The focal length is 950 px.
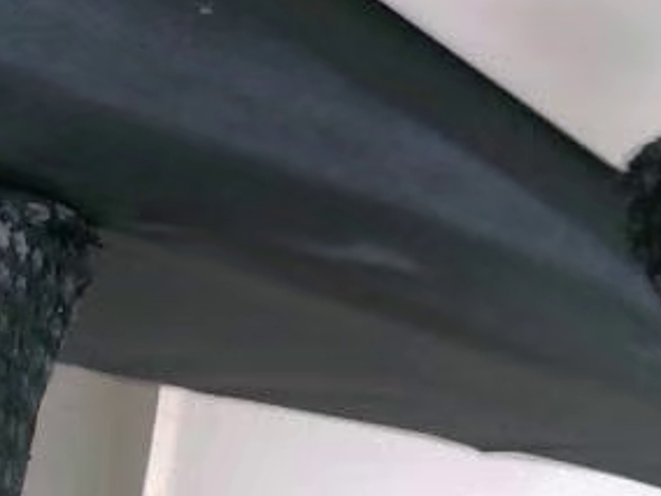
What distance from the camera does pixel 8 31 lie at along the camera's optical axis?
0.075 meters

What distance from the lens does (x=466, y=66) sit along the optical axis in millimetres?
99

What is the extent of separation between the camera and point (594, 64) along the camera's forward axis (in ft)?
0.317

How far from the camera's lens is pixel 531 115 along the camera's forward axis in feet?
0.350

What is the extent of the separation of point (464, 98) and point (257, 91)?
0.97 inches

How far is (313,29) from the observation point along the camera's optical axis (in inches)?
3.43

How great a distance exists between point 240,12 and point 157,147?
0.017 meters

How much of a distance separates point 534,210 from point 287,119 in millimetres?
35

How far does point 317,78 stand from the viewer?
0.090 metres

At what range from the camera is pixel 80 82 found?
8.1 cm

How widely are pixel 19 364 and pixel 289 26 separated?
0.125ft

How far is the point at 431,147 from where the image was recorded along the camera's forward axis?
0.100 m

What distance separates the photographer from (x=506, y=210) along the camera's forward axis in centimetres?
11.0

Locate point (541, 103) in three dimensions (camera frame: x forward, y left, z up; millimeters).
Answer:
(103, -23, 16)

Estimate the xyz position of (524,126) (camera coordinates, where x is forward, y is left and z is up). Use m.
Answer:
(0.107, -0.022, 0.014)

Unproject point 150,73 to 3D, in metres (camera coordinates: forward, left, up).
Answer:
(0.083, 0.016, 0.016)

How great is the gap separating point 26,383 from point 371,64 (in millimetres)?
44

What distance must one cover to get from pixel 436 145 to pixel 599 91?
19mm
